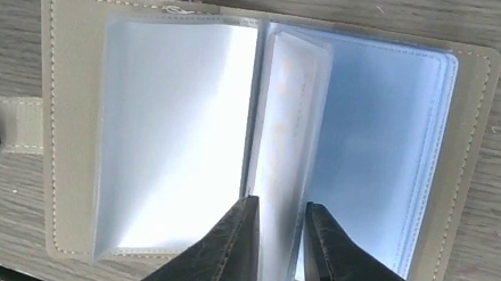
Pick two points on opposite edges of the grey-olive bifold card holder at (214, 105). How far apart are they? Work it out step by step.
Real size ≈ 15.4 cm
Edges: (42, 147), (460, 210)
Apparent size = √((460 - 42)² + (210 - 147)²) = 423 px
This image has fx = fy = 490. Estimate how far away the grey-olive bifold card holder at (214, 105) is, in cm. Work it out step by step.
Depth = focal length × real size / apparent size = 490 × 15.4 / 423 = 17.8 cm
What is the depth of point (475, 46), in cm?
16.5
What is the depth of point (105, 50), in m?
0.16
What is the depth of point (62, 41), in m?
0.17
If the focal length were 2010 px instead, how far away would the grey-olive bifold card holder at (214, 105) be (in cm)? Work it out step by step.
Depth = focal length × real size / apparent size = 2010 × 15.4 / 423 = 73.2 cm
